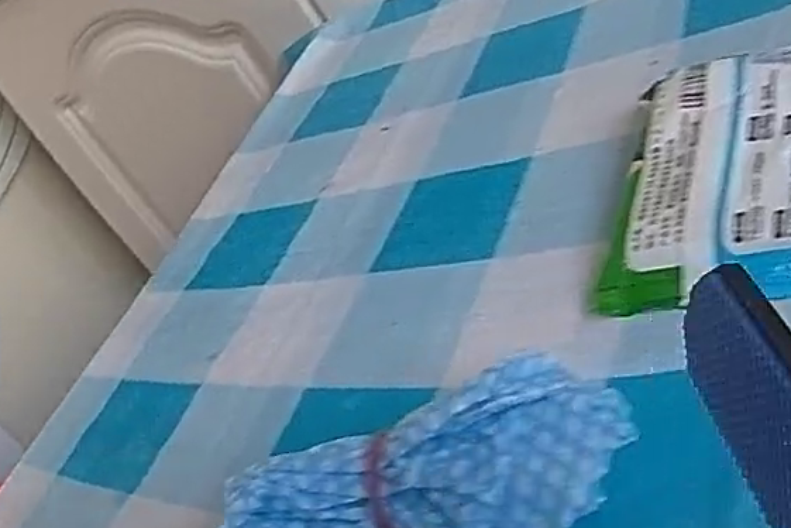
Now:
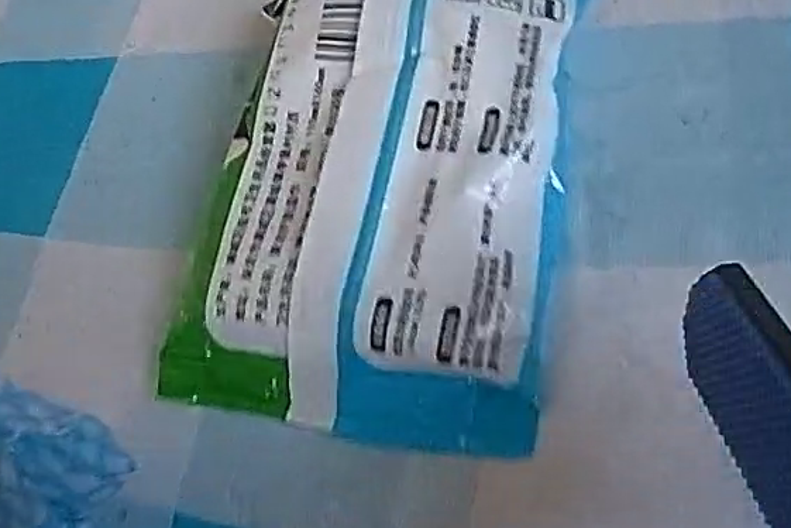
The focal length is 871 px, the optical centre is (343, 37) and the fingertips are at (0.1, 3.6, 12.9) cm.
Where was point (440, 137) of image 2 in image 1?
[761, 133]
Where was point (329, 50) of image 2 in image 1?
[688, 101]
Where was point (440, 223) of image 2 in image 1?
[767, 173]
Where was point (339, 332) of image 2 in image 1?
[715, 238]
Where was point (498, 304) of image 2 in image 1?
out of view
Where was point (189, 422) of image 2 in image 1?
[616, 326]
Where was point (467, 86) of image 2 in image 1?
[773, 106]
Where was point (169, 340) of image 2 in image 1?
[599, 282]
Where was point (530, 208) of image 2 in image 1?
out of view
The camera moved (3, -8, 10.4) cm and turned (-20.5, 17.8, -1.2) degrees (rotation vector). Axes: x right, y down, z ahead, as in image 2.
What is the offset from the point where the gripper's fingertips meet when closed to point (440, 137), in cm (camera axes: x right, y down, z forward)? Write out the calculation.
Match in image 1: (761, 133)
Lens distortion: large, but it has little effect on this depth
Without the rotation = (761, 133) rotated by (20.5, -17.8, 1.2) degrees = (468, -175)
Disparity in y = -175 − 137 = -312 px
Pixels from centre = -175 − 37 = -212 px
Depth = (focal length × move down − pixels from centre × move ahead) ÷ disparity = (871 × (-8) − (-212) × 10.4) ÷ (-312) = (-6968 − (-2204.8)) ÷ (-312) = -4763.2 ÷ (-312) = 15.3 cm
Right of the camera = (x − centre x) × depth ÷ focal length = (440 − 343) × 15.3 ÷ 871 = 1.7 cm
Down from the camera = (y − centre y) × depth ÷ focal length = (137 − 37) × 15.3 ÷ 871 = 1.8 cm
From the fingertips = (right, down, depth) − fingertips = (1.7, 1.8, 15.3) − (0.1, 3.6, 12.9) = (1.6, -1.8, 2.4) cm
Between the fingers? no
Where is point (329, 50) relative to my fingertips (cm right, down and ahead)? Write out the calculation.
Match in image 1: (688, 101)
Lens distortion: large, but it has little effect on this depth
Without the rotation = (688, 101) rotated by (20.5, -17.8, 1.2) degrees = (407, -209)
Disparity in y = -209 − 50 = -259 px
Pixels from centre = -209 − 37 = -246 px
Depth = (focal length × move down − pixels from centre × move ahead) ÷ disparity = (871 × (-8) − (-246) × 10.4) ÷ (-259) = (-6968 − (-2558.4)) ÷ (-259) = -4409.6 ÷ (-259) = 17.0 cm
Right of the camera = (x − centre x) × depth ÷ focal length = (329 − 343) × 17.0 ÷ 871 = -0.3 cm
Down from the camera = (y − centre y) × depth ÷ focal length = (50 − 37) × 17.0 ÷ 871 = 0.3 cm
From the fingertips = (right, down, depth) − fingertips = (-0.3, 0.3, 17.0) − (0.1, 3.6, 12.9) = (-0.4, -3.3, 4.1) cm
Between the fingers? no
